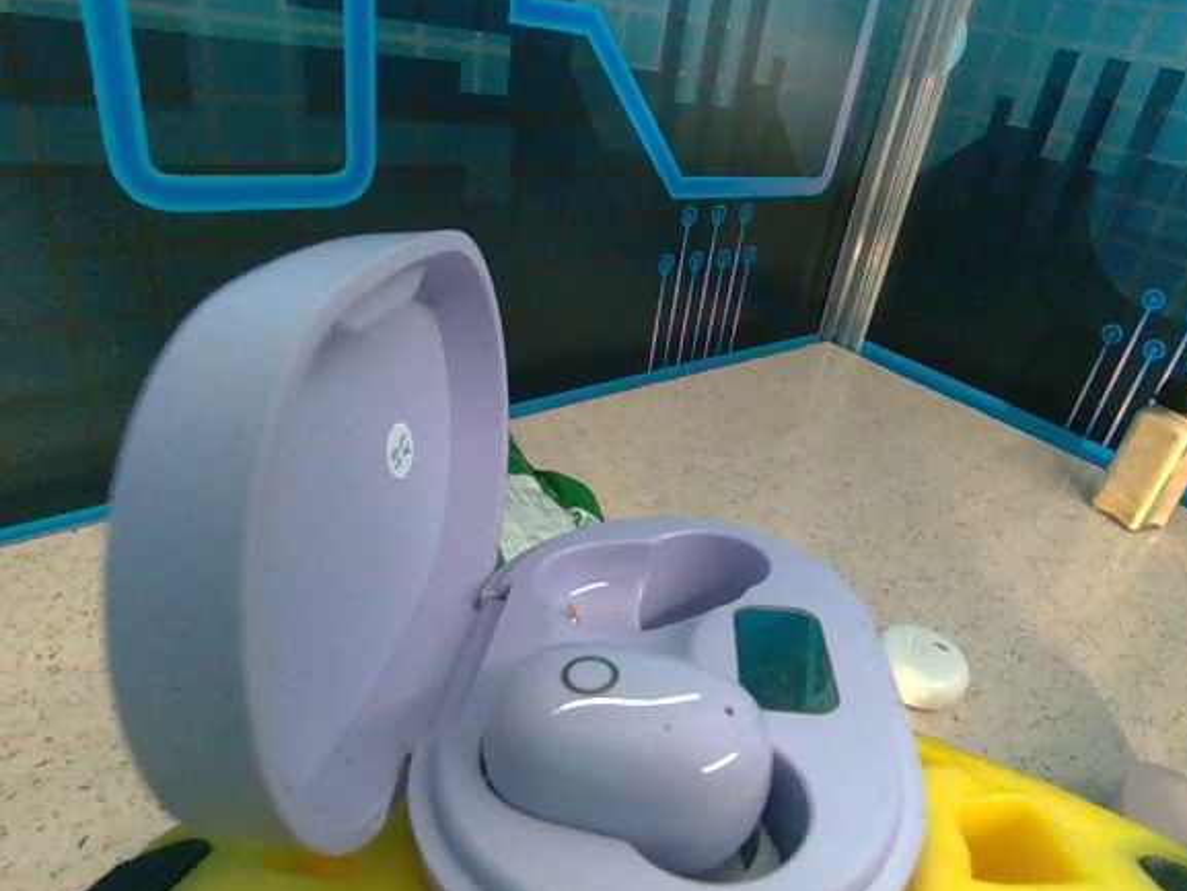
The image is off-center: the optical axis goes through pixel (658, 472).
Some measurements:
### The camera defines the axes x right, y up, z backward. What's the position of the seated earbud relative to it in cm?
-0.2, -1.8, -5.2

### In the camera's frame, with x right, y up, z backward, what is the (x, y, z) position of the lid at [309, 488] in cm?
-2.8, -0.1, -6.4

